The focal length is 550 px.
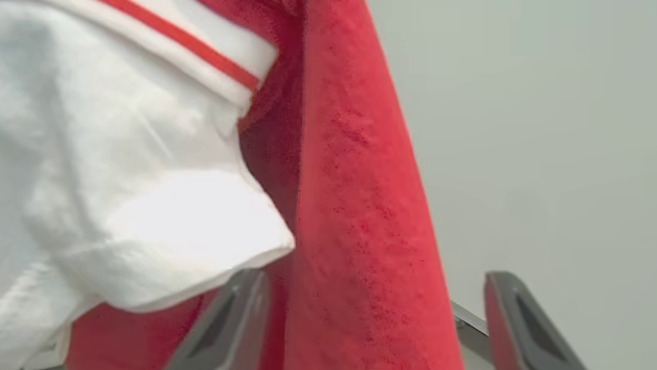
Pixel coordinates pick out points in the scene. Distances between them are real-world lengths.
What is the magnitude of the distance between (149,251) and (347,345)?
0.050 m

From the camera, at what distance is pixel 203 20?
0.445 ft

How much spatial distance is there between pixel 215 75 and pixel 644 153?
524 millimetres

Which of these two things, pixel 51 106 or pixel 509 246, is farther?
pixel 509 246

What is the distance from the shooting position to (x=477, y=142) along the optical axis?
661 mm

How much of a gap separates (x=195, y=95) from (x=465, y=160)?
57.9 centimetres

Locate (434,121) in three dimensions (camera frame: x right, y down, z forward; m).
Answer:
(0.136, -0.080, 0.697)

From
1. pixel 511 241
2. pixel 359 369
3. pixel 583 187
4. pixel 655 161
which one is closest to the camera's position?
pixel 359 369

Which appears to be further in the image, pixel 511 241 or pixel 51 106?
pixel 511 241

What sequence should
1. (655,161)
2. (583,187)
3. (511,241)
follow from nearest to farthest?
(655,161)
(583,187)
(511,241)

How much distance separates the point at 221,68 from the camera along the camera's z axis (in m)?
0.137

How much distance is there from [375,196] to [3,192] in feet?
0.286

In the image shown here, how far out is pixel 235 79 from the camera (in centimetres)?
13.9

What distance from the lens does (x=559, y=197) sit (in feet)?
1.984

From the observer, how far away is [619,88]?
53.4 cm

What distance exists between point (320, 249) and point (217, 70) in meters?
0.051

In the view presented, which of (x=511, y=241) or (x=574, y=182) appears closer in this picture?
(x=574, y=182)

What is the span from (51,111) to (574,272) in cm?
61.3

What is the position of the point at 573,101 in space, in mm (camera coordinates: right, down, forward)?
(258, -87, 570)

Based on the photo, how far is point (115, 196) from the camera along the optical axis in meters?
0.126

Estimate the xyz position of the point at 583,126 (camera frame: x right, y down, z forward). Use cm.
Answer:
(26.9, -6.2, 56.8)

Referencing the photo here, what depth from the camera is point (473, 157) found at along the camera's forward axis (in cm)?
67.0

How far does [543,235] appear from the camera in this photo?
2.075ft
